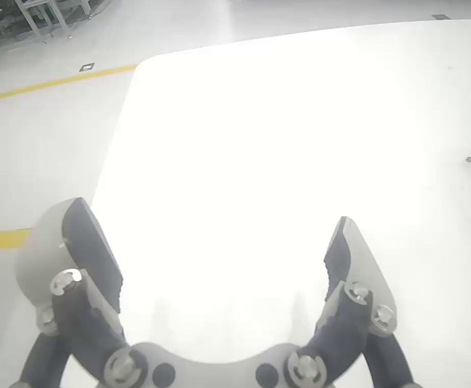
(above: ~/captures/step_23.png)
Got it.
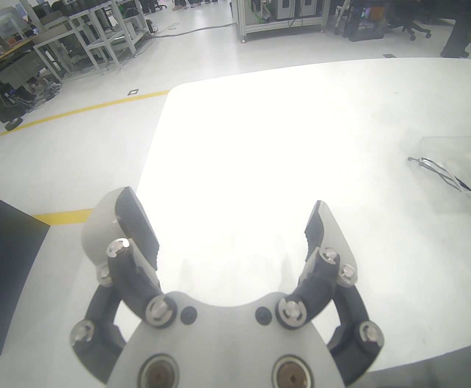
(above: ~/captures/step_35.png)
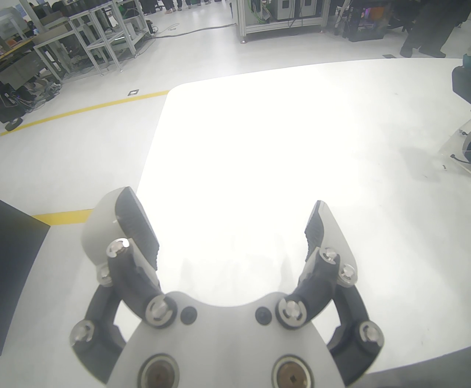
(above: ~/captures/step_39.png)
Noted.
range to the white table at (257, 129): 13.1 in
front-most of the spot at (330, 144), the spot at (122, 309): the spot at (122, 309)
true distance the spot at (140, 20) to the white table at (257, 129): 170.2 in
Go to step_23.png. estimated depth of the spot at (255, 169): 11.3 in
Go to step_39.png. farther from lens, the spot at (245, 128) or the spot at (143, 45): the spot at (143, 45)
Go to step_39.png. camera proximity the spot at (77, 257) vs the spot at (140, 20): the spot at (77, 257)
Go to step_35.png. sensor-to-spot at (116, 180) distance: 52.4 in
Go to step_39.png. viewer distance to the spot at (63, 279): 38.6 in
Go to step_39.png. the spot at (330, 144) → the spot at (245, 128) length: 6.0 in
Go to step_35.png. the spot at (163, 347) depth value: 2.0 in
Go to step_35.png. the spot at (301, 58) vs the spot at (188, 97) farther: the spot at (301, 58)
